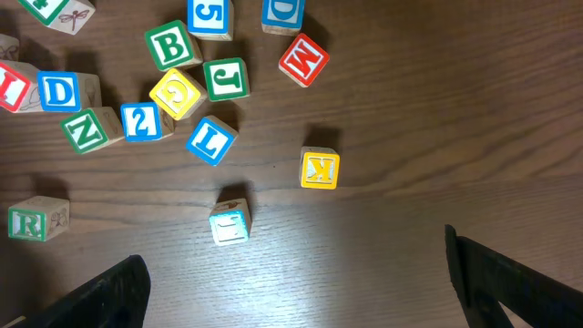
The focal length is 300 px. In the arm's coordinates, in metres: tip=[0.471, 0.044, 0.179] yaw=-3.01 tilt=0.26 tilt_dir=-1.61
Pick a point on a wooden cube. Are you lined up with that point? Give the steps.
Wooden cube: at (39, 218)
Going straight down, the gripper lands at: (280, 166)
Gap right in the picture ≈ -0.205 m
Gap up in the picture ≈ -0.038 m
Picture right, in the arm's axes = (cos(yaw), sin(yaw)) = (cos(-3.01), sin(-3.01)) = (-0.991, -0.131)
Picture up, in the arm's axes = (-sin(yaw), cos(yaw)) = (0.131, -0.991)
Move = gap right * picture right + gap up * picture up = -0.205 * (-0.991, -0.131) + (-0.038) * (0.131, -0.991) = (0.198, 0.065) m
Target = tip + move = (0.471, 0.044) + (0.198, 0.065) = (0.669, 0.109) m
Distance to move = sqrt(0.198^2 + 0.065^2) = 0.208 m
Lined up (within 0.02 m)? 0.208 >= 0.02, so no
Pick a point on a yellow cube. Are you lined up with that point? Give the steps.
Yellow cube: at (178, 95)
Going straight down, the gripper lands at: (280, 166)
Gap right in the picture ≈ -0.079 m
Gap up in the picture ≈ 0.063 m
Picture right, in the arm's axes = (cos(yaw), sin(yaw)) = (cos(-3.01), sin(-3.01)) = (-0.991, -0.131)
Picture up, in the arm's axes = (-sin(yaw), cos(yaw)) = (0.131, -0.991)
Move = gap right * picture right + gap up * picture up = -0.079 * (-0.991, -0.131) + 0.063 * (0.131, -0.991) = (0.087, -0.052) m
Target = tip + move = (0.471, 0.044) + (0.087, -0.052) = (0.558, -0.008) m
Distance to move = sqrt(0.087^2 + (-0.052)^2) = 0.101 m
Lined up (within 0.02 m)? 0.101 >= 0.02, so no
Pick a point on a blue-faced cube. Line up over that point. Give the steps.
Blue-faced cube: at (230, 218)
Going straight down, the gripper lands at: (280, 166)
Gap right in the picture ≈ -0.044 m
Gap up in the picture ≈ -0.041 m
Picture right, in the arm's axes = (cos(yaw), sin(yaw)) = (cos(-3.01), sin(-3.01)) = (-0.991, -0.131)
Picture up, in the arm's axes = (-sin(yaw), cos(yaw)) = (0.131, -0.991)
Move = gap right * picture right + gap up * picture up = -0.044 * (-0.991, -0.131) + (-0.041) * (0.131, -0.991) = (0.038, 0.046) m
Target = tip + move = (0.471, 0.044) + (0.038, 0.046) = (0.509, 0.090) m
Distance to move = sqrt(0.038^2 + 0.046^2) = 0.060 m
Lined up before moving (within 0.02 m)? 0.060 >= 0.02, so no
